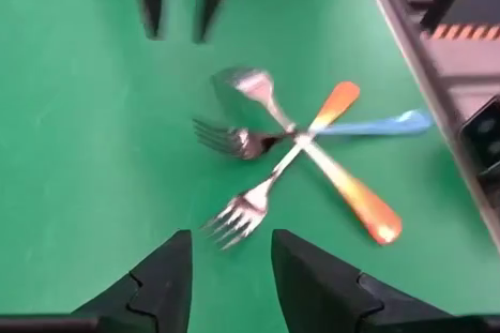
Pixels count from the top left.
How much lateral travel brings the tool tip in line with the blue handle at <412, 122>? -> Laterally, the blue handle at <412, 122> lies away from the gripper tips by 167 millimetres to the right.
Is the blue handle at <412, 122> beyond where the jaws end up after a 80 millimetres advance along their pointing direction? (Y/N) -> Y
